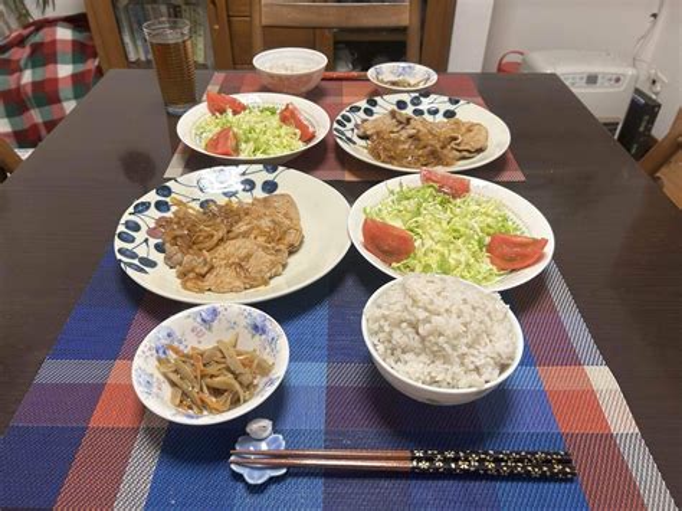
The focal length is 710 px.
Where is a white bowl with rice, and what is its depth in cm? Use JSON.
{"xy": [440, 338], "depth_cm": 47.7}
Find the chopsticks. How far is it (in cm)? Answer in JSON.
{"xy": [420, 461], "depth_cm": 46.6}
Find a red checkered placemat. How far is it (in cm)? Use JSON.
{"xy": [328, 150], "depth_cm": 80.0}
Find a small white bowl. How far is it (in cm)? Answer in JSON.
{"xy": [203, 337], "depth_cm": 52.2}
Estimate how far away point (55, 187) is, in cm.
71.4
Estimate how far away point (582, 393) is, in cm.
51.1
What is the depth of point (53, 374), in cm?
52.0
